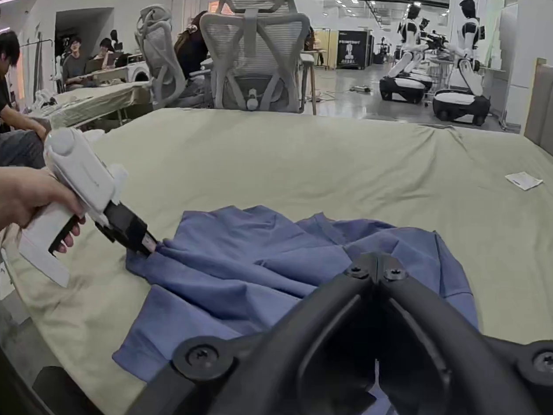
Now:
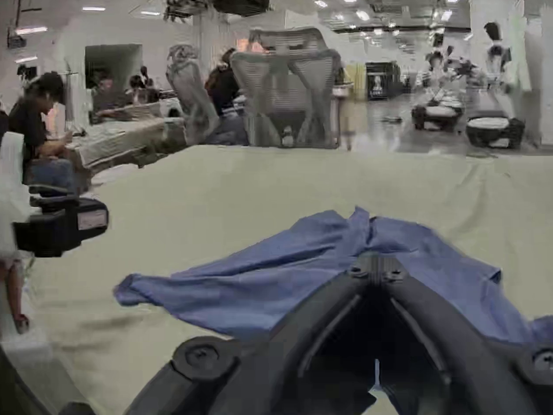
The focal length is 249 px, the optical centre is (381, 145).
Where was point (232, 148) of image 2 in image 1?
[197, 111]
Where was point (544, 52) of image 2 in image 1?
[518, 34]
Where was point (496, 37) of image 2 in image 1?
[472, 15]
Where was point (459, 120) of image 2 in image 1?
[427, 93]
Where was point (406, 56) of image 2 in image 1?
[380, 26]
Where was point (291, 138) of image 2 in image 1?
[255, 101]
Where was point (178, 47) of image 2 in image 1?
[149, 9]
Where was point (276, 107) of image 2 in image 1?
[242, 70]
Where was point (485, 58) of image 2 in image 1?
[458, 34]
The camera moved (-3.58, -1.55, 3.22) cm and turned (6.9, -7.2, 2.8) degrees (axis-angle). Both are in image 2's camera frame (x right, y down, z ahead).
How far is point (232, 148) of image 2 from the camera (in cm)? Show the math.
Match in image 1: (197, 111)
Lens distortion: too large to triangulate
Depth by eye ≈ 113.6 cm
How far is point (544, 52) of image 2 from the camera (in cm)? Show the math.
Match in image 1: (518, 34)
Lens distortion: too large to triangulate
Depth by eye ≈ 241.2 cm
